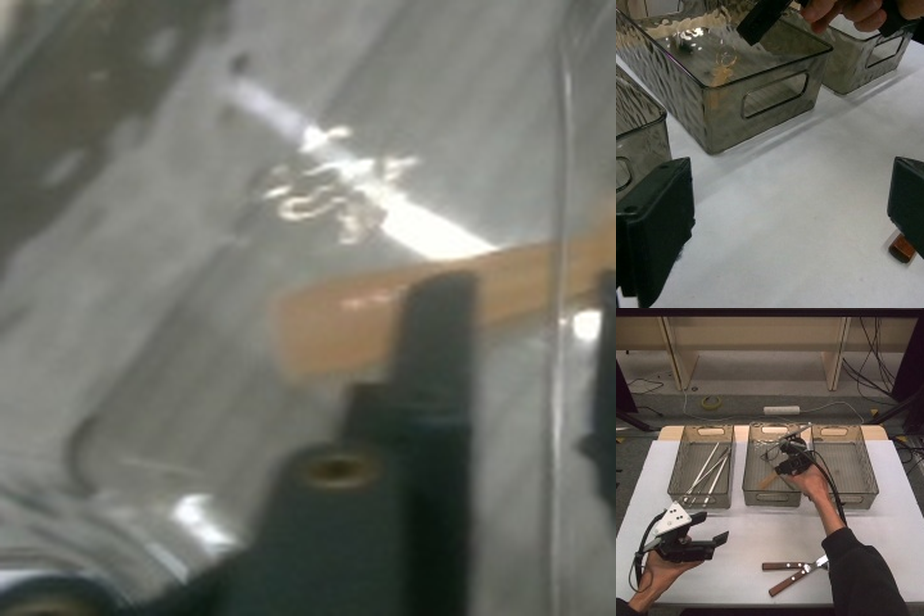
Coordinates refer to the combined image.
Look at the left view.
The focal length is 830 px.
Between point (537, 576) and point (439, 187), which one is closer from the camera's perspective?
point (537, 576)

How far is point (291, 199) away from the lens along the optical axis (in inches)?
7.94

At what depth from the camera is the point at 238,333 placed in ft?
0.646

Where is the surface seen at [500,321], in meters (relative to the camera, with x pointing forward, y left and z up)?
(0.176, -0.042, -0.003)

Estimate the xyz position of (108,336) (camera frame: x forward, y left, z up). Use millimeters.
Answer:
(209, 46, -7)

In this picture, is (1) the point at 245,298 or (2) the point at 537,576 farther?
(1) the point at 245,298

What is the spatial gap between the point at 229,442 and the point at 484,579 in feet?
0.208

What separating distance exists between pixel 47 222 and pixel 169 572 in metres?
0.093

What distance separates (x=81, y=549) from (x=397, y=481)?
14.6cm

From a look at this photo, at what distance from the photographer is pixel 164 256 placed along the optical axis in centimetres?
21.0

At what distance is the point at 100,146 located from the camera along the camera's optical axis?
0.224m

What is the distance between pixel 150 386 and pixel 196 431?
1.6 cm

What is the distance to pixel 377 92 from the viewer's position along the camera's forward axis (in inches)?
7.95

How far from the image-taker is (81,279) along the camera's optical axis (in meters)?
0.216

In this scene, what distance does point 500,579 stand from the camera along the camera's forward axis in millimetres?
164

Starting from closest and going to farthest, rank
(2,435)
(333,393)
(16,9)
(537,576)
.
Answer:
(537,576) → (333,393) → (2,435) → (16,9)

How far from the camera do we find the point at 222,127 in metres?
0.214
